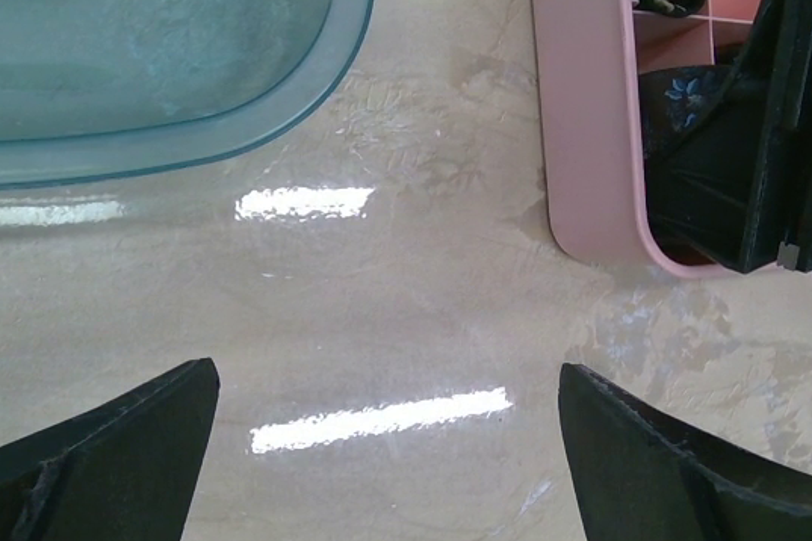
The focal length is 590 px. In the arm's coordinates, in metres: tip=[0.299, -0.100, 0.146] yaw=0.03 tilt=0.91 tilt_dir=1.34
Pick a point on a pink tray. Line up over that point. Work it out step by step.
Pink tray: at (595, 43)
Spot straight below the gripper: (306, 337)
Error right in the picture ≈ 0.115 m
Error up in the picture ≈ 0.131 m
Picture right, in the arm's axes = (cos(yaw), sin(yaw)) = (cos(0.03), sin(0.03)) = (1.000, 0.030)
Picture up, in the arm's axes = (-sin(yaw), cos(yaw)) = (-0.030, 1.000)
Move = error right * picture right + error up * picture up = 0.115 * (1.000, 0.030) + 0.131 * (-0.030, 1.000) = (0.111, 0.134) m
Target = tip + move = (0.299, -0.100) + (0.111, 0.134) = (0.410, 0.034) m
Distance to move = sqrt(0.111^2 + 0.134^2) = 0.174 m
Lined up already (within 0.02 m)? 0.174 >= 0.02, so no
